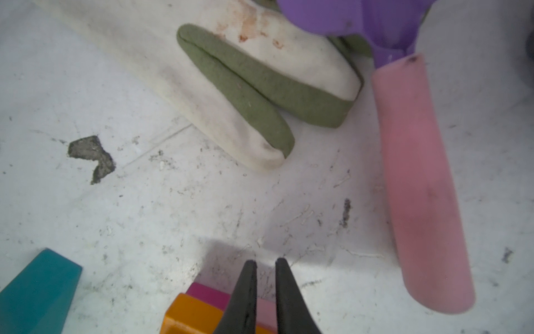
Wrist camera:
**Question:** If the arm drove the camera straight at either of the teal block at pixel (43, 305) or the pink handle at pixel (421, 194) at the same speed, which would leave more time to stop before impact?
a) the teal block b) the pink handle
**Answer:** a

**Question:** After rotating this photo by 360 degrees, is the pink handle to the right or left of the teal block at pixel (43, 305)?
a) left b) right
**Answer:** b

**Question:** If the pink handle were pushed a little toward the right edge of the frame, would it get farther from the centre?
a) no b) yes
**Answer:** b

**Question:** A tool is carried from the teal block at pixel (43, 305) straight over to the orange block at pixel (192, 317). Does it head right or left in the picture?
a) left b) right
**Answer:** b

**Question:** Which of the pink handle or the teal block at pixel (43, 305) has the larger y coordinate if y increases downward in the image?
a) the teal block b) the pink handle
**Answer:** a

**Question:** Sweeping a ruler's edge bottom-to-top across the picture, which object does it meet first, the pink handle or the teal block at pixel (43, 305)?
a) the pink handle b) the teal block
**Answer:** b

